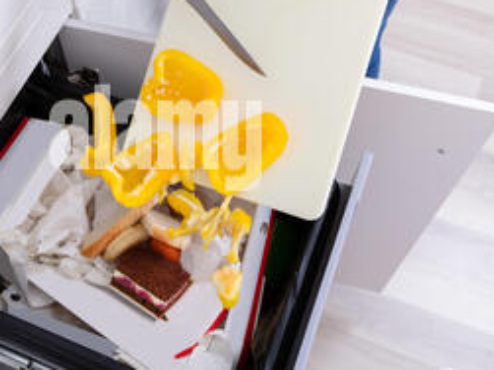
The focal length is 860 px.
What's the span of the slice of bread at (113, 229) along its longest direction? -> 9.6 cm.
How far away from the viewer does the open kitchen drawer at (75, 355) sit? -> 82.1 cm.
